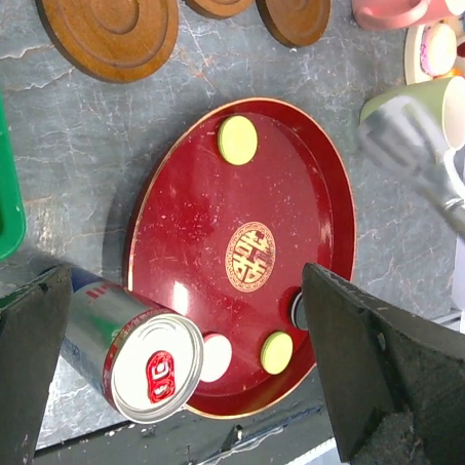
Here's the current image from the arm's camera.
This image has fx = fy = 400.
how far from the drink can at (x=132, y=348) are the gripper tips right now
0.051 meters.

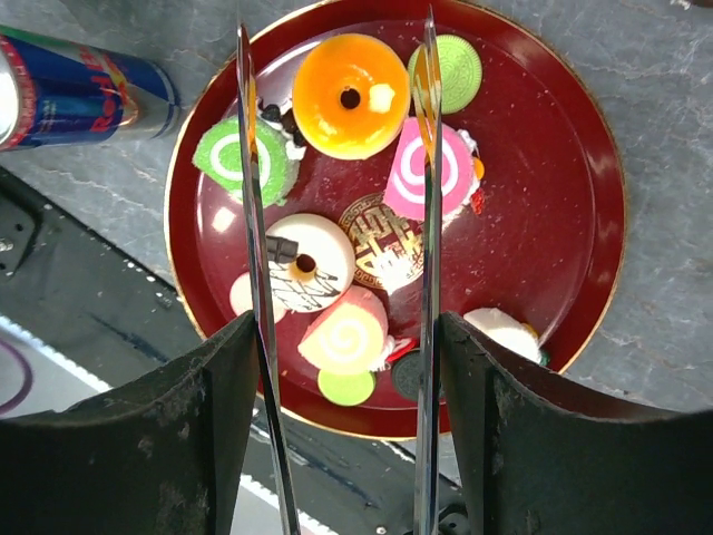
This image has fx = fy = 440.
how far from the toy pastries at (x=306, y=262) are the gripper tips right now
0.164 meters.

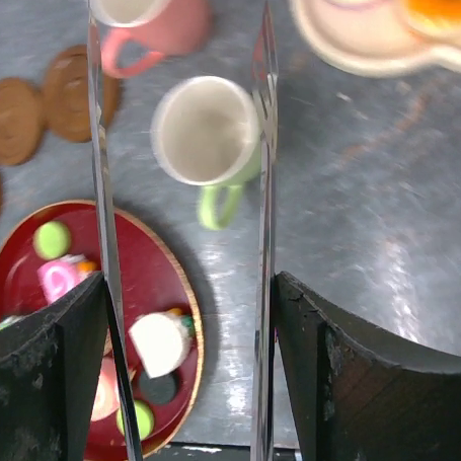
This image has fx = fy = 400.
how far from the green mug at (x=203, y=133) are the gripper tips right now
0.235 meters.

